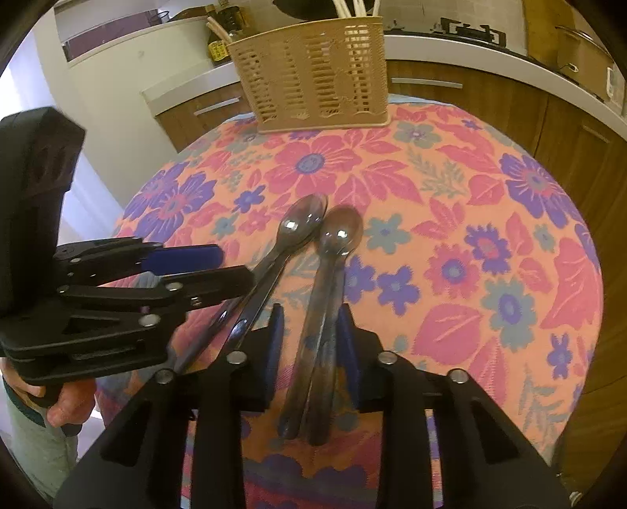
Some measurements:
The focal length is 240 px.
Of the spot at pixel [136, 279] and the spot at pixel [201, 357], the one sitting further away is the spot at pixel [136, 279].
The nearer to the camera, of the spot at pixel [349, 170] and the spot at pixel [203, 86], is the spot at pixel [349, 170].
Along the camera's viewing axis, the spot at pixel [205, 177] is 0.272 metres out.
